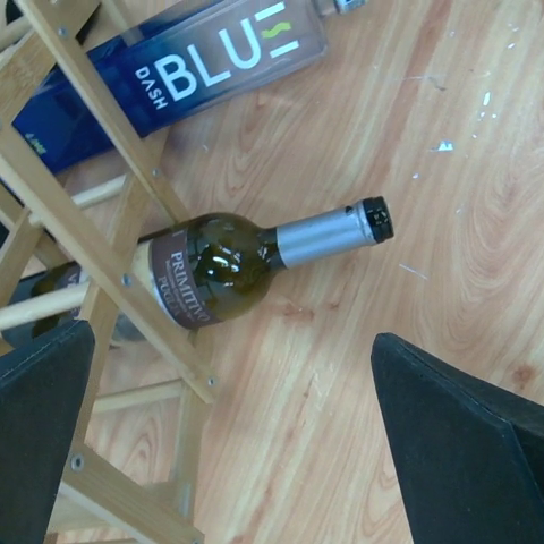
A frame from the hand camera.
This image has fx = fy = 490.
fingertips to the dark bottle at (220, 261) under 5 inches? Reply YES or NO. NO.
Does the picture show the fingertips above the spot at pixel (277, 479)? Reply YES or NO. YES.
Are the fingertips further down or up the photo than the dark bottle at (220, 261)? Down.
